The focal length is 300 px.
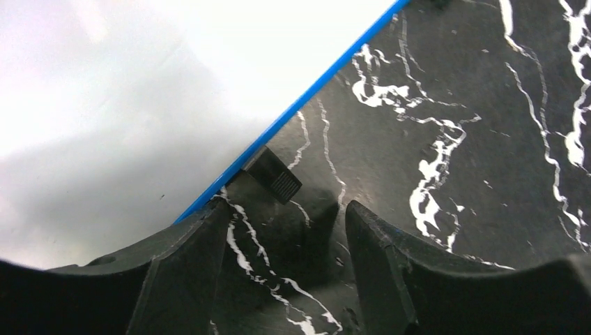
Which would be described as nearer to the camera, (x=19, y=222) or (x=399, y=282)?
(x=399, y=282)

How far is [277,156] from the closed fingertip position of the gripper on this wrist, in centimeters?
2.6

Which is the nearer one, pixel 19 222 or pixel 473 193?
pixel 19 222

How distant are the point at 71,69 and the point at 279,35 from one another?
100 mm

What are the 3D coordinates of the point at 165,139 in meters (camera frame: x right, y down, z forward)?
(-0.061, -0.015, 0.146)

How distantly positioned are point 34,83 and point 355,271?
168 millimetres

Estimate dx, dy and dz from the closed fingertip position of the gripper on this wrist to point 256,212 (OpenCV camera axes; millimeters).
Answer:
(-15, 4, 5)

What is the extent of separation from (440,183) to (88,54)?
0.192 metres

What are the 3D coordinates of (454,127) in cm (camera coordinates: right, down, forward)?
(9.4, -2.4, 17.0)

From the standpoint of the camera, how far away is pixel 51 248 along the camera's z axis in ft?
0.459

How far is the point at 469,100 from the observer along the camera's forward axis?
0.171 m

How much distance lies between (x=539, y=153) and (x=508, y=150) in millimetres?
22

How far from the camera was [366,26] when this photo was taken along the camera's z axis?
15.9cm

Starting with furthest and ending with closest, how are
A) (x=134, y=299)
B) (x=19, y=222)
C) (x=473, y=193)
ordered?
(x=473, y=193) → (x=19, y=222) → (x=134, y=299)

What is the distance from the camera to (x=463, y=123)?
17.1cm

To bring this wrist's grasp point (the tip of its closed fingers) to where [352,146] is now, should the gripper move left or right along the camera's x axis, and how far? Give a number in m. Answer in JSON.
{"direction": "right", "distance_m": 0.036}

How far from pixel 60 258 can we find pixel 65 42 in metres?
0.101

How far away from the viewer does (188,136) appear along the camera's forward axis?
148 mm

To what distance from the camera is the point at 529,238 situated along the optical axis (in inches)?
7.11

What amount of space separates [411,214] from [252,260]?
91 mm

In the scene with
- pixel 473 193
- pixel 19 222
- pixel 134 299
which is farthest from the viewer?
pixel 473 193

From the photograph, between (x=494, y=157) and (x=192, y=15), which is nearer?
(x=192, y=15)

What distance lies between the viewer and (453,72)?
6.63 inches

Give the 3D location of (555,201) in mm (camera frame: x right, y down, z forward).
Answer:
(163, 19, 183)

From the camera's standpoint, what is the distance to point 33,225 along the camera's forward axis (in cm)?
13.8

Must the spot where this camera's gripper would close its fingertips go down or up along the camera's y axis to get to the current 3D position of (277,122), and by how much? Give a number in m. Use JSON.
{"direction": "up", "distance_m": 0.042}

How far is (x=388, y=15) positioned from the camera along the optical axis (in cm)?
16.1
